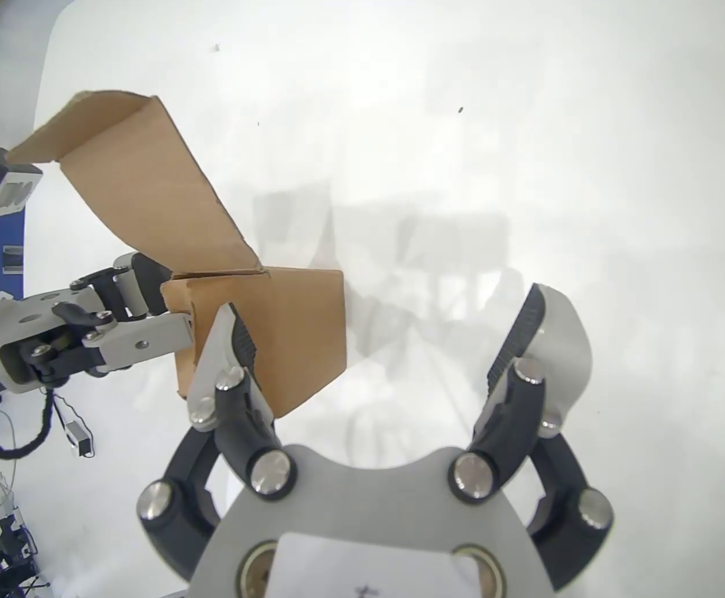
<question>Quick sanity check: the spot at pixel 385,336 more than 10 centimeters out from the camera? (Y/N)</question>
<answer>Y.</answer>
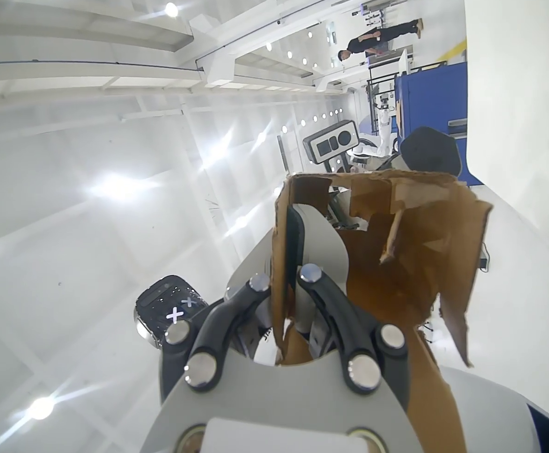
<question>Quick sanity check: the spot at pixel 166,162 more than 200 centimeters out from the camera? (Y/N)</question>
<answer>Y.</answer>
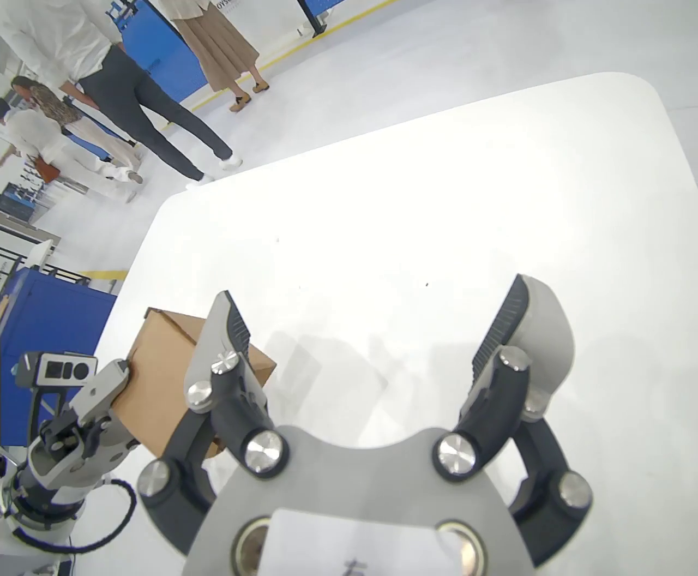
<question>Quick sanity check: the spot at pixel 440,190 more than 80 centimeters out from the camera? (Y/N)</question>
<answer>N.</answer>
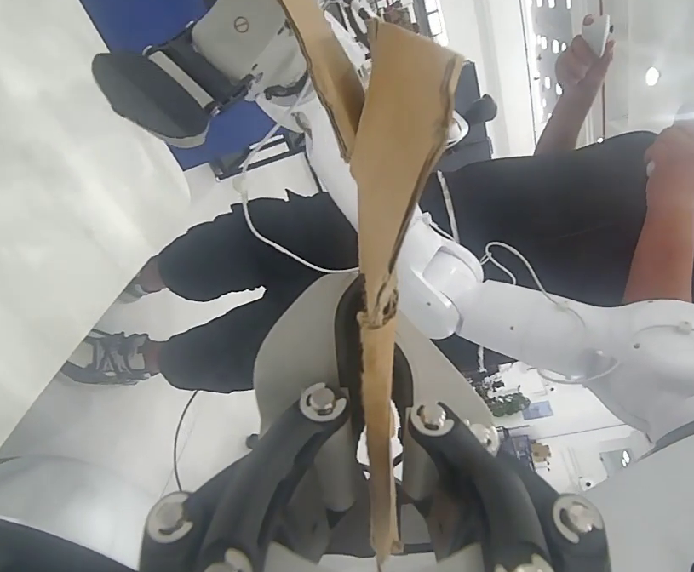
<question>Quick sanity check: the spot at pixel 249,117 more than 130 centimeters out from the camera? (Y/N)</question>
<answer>N.</answer>
